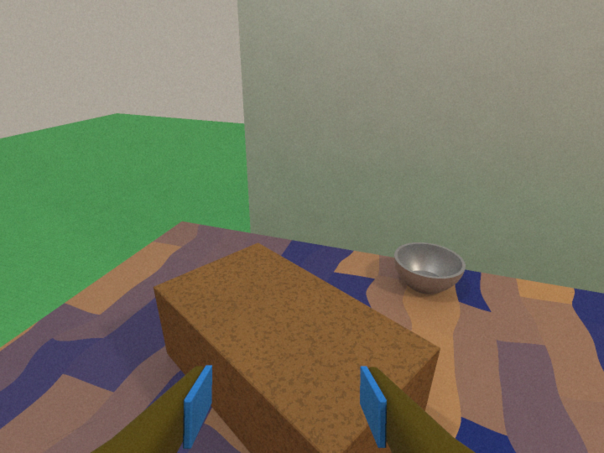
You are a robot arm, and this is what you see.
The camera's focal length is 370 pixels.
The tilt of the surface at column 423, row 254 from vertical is 22 degrees.
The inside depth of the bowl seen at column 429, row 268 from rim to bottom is 31 mm.
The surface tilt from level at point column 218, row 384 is 90 degrees.
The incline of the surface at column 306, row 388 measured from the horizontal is 0 degrees.
